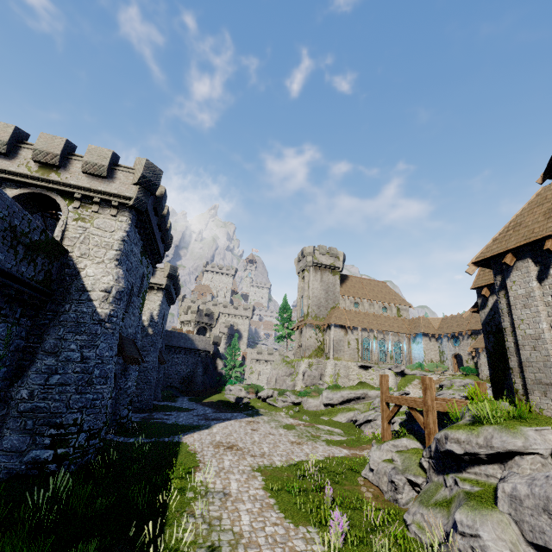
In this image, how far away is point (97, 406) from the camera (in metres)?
13.7

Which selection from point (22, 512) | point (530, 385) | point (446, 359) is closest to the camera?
point (22, 512)

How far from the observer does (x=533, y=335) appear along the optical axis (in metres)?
9.73

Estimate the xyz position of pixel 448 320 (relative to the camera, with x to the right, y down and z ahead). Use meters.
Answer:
(28.82, 7.40, 46.00)

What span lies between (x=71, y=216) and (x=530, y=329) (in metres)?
22.5

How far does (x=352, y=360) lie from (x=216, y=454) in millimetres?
32873

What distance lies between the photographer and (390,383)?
3875 centimetres

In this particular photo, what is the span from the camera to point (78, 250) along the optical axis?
15.6 m

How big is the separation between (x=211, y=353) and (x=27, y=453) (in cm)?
4282

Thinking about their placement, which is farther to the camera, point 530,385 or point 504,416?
point 530,385

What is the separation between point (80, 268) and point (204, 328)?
152 ft

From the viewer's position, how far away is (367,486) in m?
12.7

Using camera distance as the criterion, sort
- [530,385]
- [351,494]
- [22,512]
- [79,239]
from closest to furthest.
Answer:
[22,512], [530,385], [351,494], [79,239]

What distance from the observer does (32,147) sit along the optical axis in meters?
16.1

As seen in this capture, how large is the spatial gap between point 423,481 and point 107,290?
1729 cm

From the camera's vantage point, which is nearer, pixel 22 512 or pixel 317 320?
pixel 22 512

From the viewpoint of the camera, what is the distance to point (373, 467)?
1330 centimetres

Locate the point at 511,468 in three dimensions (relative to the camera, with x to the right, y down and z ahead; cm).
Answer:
(651, 534, 765)

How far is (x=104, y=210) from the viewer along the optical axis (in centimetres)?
1666

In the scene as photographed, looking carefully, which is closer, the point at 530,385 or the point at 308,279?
the point at 530,385

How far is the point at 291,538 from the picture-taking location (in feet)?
27.2

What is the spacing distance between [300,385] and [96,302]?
3449 centimetres

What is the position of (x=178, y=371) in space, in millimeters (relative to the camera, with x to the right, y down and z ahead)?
(-17479, 17017, 49281)
